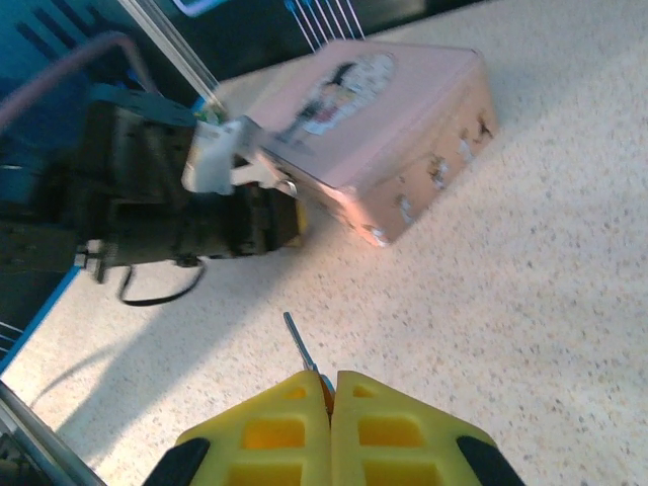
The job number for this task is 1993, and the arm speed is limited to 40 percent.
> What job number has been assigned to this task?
The job number assigned to this task is 1993.
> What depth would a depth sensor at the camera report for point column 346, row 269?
It's roughly 38.5 cm from the lens.
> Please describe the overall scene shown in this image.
A pink case with a picture on its lid rests on a pale, speckled surface. A dark robotic arm reaches in from the left beside the case, while a yellow gripper at the bottom of the view holds a thin metallic object.
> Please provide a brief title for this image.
Robot Grippers Beside a Pink Case
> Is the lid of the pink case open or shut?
The lid of the pink case is shut.
